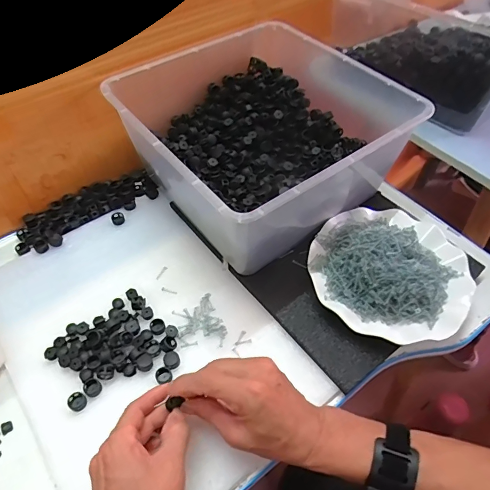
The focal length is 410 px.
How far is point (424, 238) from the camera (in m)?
0.453
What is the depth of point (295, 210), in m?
0.489
